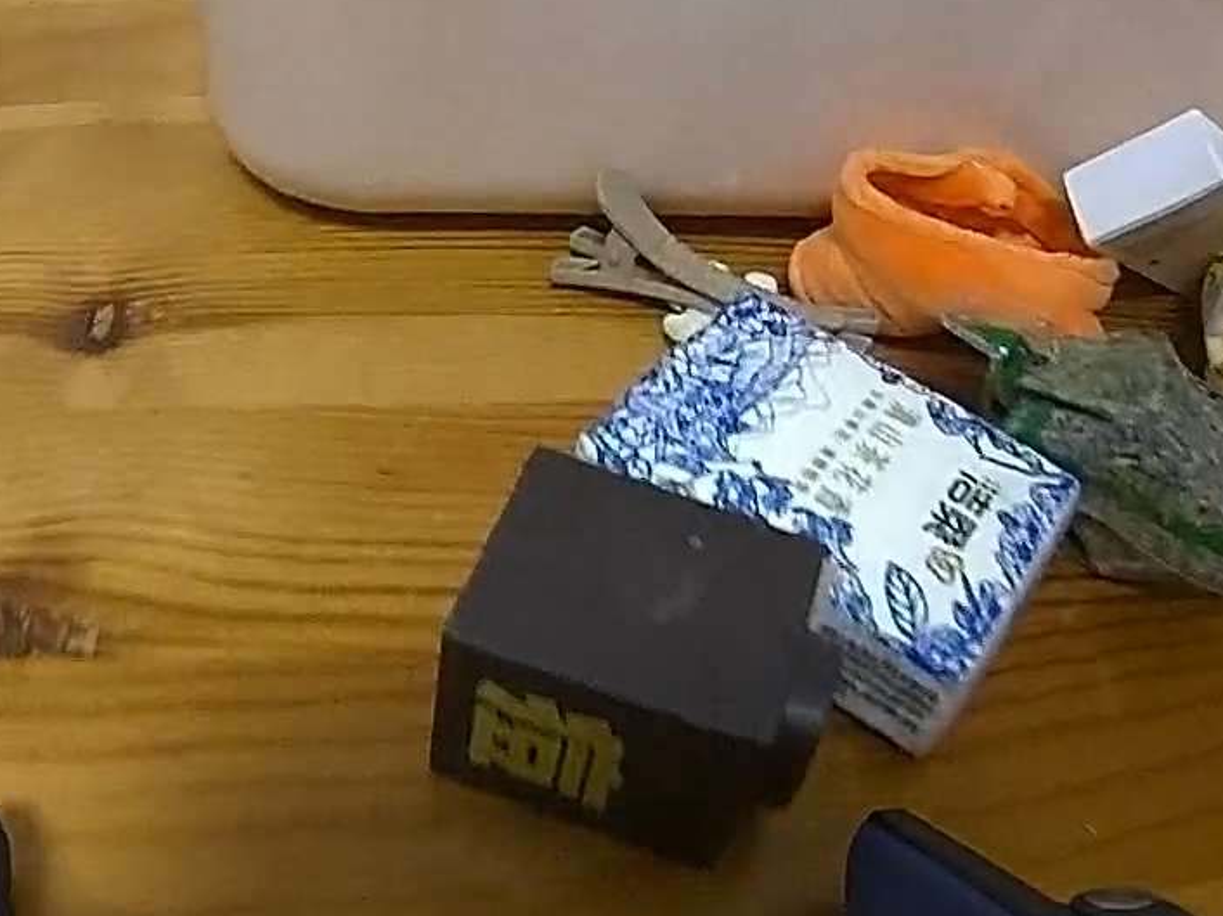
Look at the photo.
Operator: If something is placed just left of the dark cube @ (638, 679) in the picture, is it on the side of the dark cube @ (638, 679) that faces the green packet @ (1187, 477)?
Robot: no
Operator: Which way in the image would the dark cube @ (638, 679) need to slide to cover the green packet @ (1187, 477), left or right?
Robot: right
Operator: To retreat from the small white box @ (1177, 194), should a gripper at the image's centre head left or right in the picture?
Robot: left
